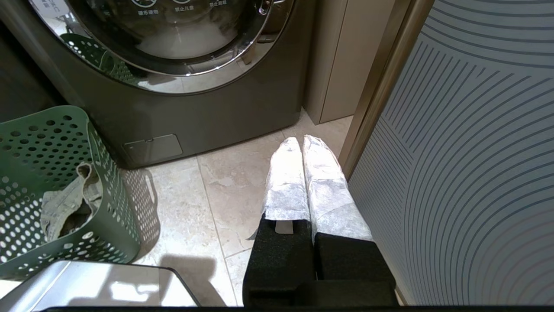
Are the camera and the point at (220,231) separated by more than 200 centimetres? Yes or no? No.
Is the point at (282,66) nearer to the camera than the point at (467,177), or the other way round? The point at (467,177).
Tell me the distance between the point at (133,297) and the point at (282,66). 66.6 centimetres.
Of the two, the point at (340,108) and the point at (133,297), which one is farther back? The point at (340,108).
